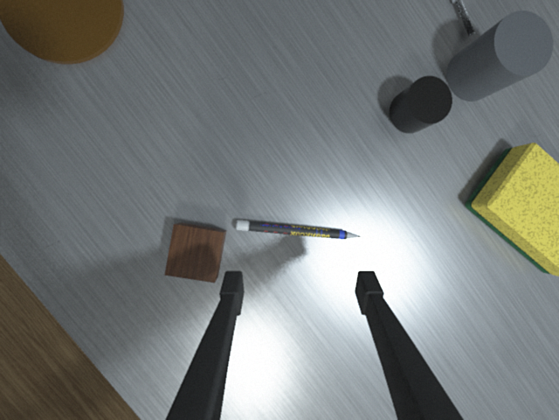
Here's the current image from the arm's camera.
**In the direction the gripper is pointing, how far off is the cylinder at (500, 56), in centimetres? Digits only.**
9.2

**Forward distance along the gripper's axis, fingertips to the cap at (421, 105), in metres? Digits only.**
0.091

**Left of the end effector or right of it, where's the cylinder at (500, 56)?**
right

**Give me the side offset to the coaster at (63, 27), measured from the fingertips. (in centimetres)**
17.1 left

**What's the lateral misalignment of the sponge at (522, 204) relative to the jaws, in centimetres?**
17.7 right

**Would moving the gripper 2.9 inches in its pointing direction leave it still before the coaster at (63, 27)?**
Yes

